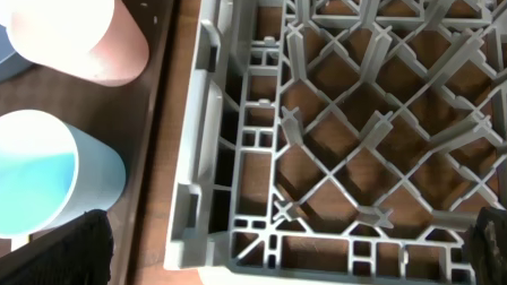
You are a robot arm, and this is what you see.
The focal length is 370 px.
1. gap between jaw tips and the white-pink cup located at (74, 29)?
Around 25.3 centimetres to the white-pink cup located at (74, 29).
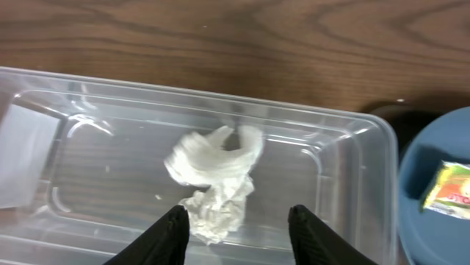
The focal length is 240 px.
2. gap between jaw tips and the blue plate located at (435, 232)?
Around 27.1 centimetres to the blue plate located at (435, 232).
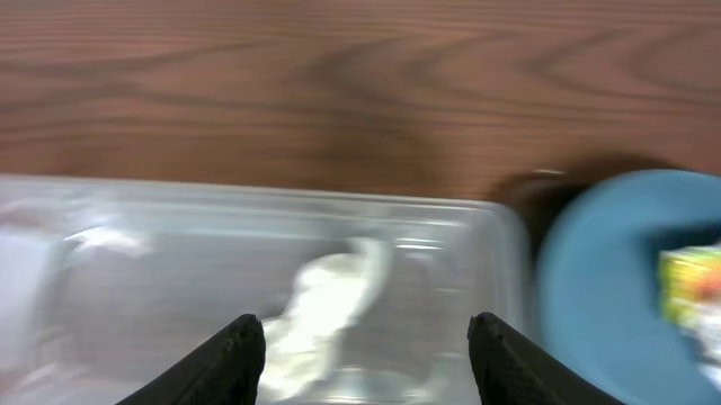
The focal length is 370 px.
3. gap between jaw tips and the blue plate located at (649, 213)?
Around 28.6 centimetres to the blue plate located at (649, 213).
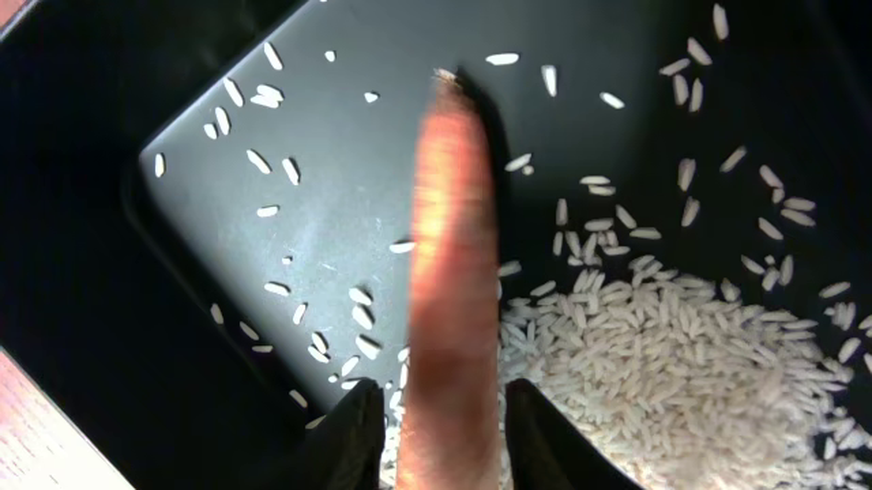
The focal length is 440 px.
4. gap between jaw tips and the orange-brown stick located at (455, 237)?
Around 3.8 centimetres to the orange-brown stick located at (455, 237).
